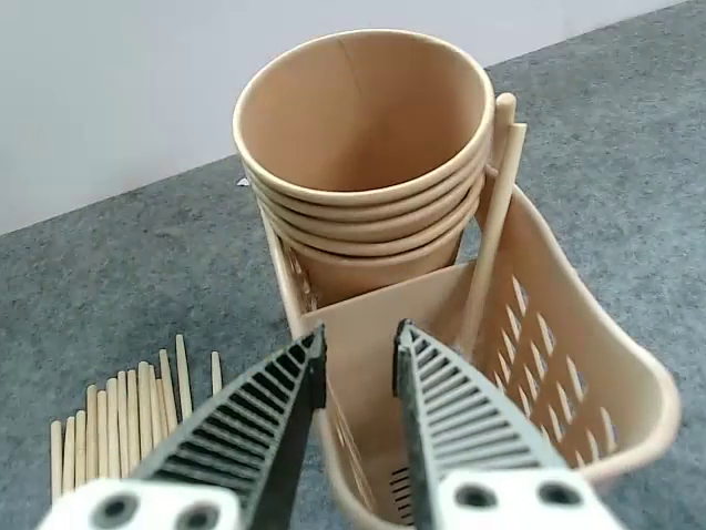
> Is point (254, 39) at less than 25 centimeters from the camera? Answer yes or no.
no
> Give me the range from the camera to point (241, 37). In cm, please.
Around 39.5 centimeters.
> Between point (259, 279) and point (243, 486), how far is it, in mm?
Around 275 millimeters.
